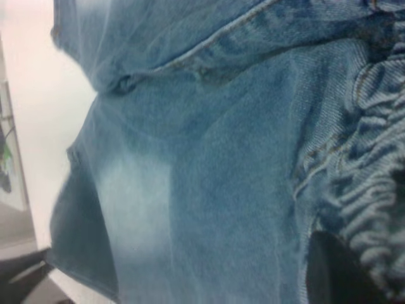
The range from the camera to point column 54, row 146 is 64.3 centimetres.
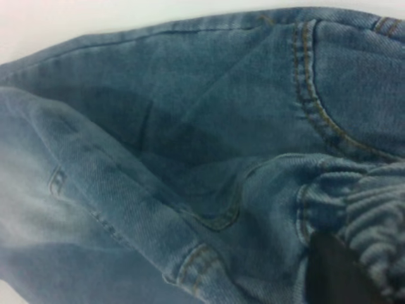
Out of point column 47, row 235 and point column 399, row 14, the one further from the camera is point column 47, row 235.
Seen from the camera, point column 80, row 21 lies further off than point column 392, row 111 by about 14.1 centimetres.
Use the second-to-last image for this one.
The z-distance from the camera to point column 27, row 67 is 69.4 centimetres.
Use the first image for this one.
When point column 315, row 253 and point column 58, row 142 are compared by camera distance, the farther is point column 58, row 142.
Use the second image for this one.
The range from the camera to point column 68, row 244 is 29.9 centimetres.
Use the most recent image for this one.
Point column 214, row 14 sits 27.2 centimetres from the camera.
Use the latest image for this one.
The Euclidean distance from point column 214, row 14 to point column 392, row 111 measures 13.5 centimetres.
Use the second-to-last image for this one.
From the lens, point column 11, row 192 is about 177.9 centimetres away.
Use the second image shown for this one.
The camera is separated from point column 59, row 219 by 29.8 centimetres.
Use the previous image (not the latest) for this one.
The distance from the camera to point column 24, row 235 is 267.7 centimetres.
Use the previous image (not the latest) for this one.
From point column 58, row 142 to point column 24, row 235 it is 234.5 centimetres.
